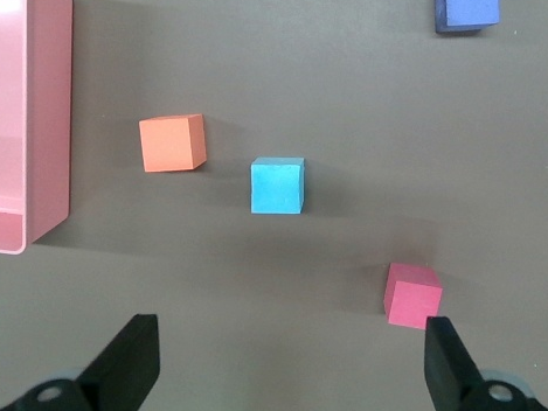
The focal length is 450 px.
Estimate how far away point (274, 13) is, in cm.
56.8
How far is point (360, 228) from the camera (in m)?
0.61
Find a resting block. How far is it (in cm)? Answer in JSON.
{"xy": [414, 293], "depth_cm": 55.6}
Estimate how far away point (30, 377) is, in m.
0.66
